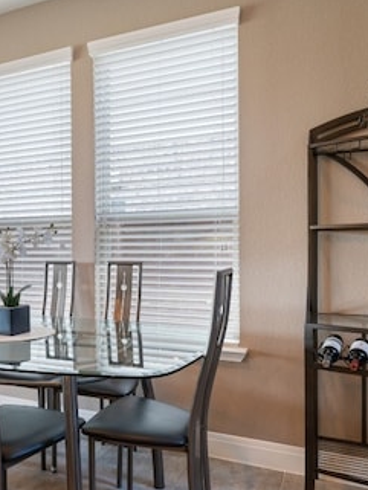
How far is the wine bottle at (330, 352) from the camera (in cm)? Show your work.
Edge pixels: (330, 333), (330, 366)
Actual size ~ 14.4 cm
Apparent size = 366 - 333 = 33 px
Focal length ~ 480 px
Distance from the camera = focal length * actual size / apparent size = 480 * 14.4 / 33 = 209.5 cm
